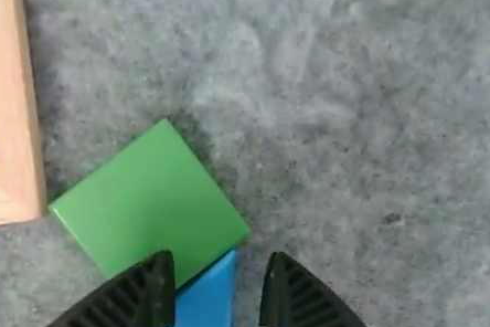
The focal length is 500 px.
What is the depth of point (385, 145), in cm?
13.2
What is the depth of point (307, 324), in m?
0.099
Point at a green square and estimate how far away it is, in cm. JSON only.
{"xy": [151, 200], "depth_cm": 12.0}
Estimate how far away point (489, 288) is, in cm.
13.8
